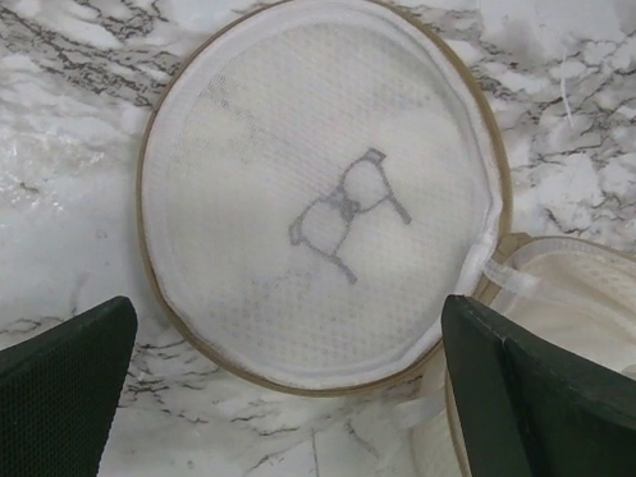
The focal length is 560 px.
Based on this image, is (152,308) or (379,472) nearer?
(152,308)

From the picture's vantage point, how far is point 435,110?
25.2 cm

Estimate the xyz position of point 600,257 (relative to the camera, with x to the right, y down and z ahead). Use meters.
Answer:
(0.117, 0.008, 0.229)

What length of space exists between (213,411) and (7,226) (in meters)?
0.103

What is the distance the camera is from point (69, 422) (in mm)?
107

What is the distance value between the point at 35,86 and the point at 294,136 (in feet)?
0.317

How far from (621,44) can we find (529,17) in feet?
0.208

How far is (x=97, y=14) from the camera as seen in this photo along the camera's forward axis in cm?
19.6

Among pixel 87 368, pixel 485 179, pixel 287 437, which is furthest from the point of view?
pixel 485 179

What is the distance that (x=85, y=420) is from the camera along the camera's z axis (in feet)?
0.376

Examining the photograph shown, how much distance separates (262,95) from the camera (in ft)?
0.724

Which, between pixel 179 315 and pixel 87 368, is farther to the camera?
pixel 179 315

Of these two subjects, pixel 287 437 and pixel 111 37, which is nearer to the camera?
pixel 111 37

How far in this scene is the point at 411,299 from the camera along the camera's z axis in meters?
0.251

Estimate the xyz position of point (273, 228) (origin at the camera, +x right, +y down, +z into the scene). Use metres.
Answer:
(-0.018, -0.004, 0.226)

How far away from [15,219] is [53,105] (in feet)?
0.137

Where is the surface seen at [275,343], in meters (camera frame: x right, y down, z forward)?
(-0.017, 0.042, 0.223)

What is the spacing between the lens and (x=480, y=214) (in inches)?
10.27

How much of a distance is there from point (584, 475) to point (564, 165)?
0.239 m

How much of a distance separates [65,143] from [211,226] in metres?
0.060

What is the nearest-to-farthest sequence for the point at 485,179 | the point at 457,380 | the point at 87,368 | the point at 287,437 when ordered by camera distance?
the point at 87,368, the point at 457,380, the point at 287,437, the point at 485,179

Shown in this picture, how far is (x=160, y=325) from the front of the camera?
0.211 m

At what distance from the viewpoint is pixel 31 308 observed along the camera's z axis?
19.3 centimetres
